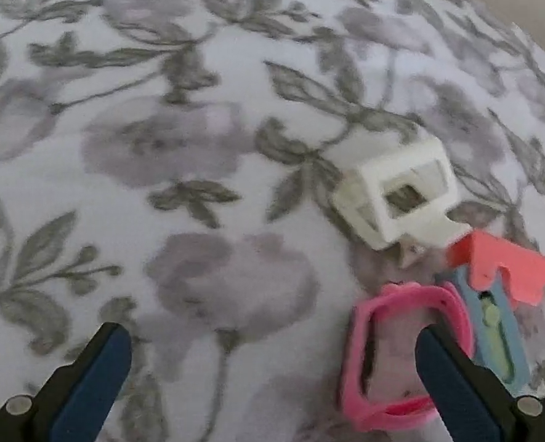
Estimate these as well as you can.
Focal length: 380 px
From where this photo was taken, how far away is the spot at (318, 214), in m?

0.167 meters

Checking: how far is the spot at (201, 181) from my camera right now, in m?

0.162 meters

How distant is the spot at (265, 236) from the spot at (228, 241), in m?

0.016 meters

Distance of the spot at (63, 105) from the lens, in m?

0.161 meters

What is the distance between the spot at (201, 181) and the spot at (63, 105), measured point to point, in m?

0.084 meters

